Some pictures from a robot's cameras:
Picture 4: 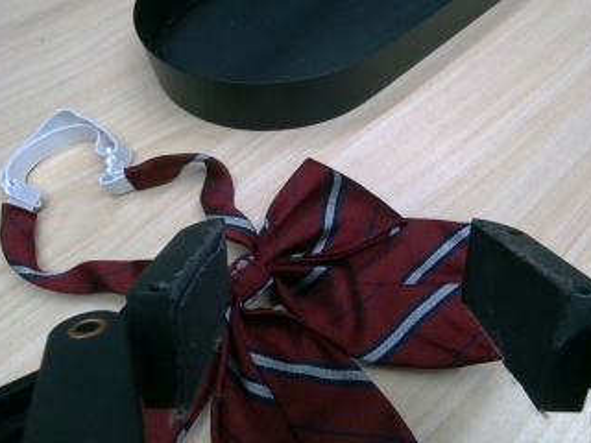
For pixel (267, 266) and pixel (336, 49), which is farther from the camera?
Looks like pixel (336, 49).
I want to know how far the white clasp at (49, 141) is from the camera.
Depth: 20.8 centimetres.
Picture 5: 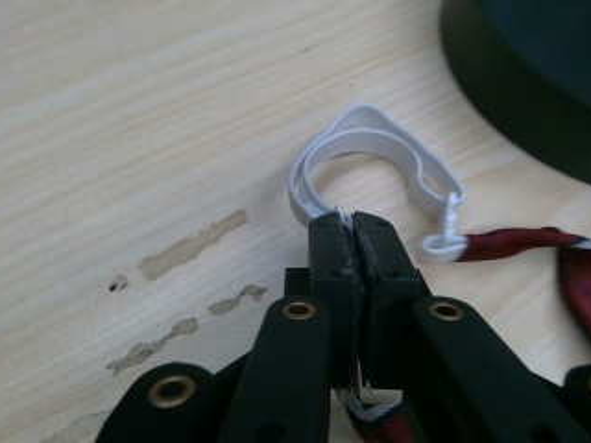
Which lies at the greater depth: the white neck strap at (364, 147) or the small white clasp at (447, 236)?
The white neck strap is the farther one.
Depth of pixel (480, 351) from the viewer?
Estimated at 6.0 centimetres.
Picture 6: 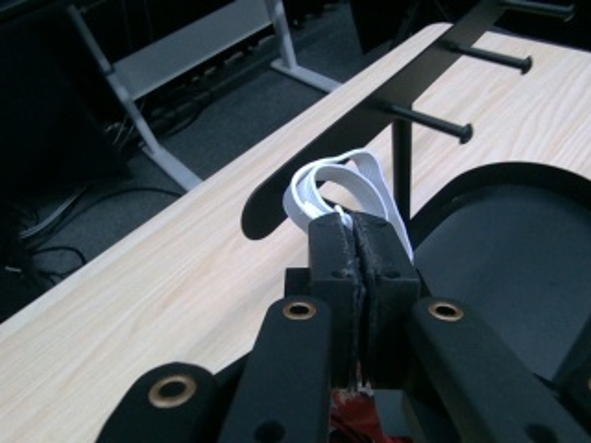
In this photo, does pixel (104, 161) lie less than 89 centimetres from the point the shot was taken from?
no
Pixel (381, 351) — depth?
I'd say 8.0 centimetres.
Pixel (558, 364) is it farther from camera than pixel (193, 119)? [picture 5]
no
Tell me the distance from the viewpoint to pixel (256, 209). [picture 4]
It's about 18.4 centimetres away.
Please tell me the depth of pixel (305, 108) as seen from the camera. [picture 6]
It's 179.1 centimetres away.
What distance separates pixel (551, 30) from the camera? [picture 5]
I'd estimate 16.4 centimetres.
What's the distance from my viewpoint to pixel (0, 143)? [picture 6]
The depth is 130.7 centimetres.
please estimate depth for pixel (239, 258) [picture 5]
About 13.4 centimetres from the camera.
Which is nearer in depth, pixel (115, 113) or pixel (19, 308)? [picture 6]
Pixel (19, 308), it seems.
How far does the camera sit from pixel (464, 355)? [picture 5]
About 5.9 centimetres.
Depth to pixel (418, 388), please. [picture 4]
About 13.9 centimetres.
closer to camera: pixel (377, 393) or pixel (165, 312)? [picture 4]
Pretty sure it's pixel (165, 312).
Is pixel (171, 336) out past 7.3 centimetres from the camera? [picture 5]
yes
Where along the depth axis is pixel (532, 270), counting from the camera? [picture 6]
Depth: 31.3 centimetres.
